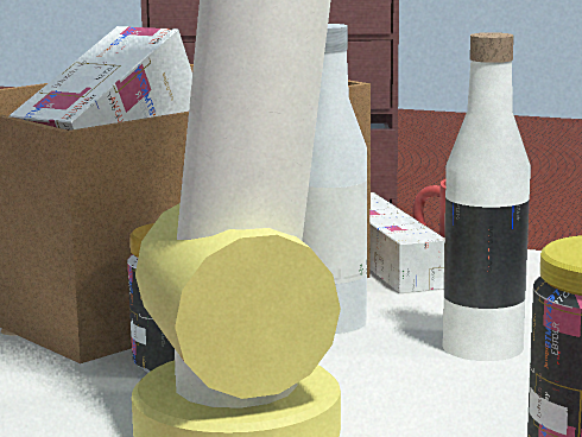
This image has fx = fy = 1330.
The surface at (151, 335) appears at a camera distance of thirty-seven inches.
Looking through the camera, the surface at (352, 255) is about forty inches away.
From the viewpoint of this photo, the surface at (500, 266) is thirty-seven inches away.
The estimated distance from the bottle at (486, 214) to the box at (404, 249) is seven inches.
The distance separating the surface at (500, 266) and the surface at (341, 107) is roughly seven inches.
